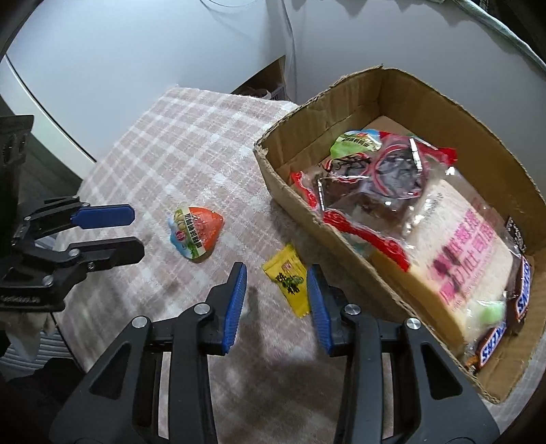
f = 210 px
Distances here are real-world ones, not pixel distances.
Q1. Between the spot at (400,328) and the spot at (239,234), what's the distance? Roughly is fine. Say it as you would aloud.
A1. One hundred thirty-four millimetres

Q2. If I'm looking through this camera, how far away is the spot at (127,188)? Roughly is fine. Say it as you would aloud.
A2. Two hundred twenty-one millimetres

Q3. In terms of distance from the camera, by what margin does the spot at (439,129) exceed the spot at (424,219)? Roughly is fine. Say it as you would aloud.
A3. Forty-one millimetres

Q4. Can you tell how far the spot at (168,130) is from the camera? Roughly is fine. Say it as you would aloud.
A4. Two hundred fifty millimetres

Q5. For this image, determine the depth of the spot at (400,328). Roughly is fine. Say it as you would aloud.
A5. Sixty-five millimetres

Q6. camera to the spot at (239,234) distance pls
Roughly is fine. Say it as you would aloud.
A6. One hundred sixty-eight millimetres

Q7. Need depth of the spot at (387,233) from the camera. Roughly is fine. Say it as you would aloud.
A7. One hundred three millimetres

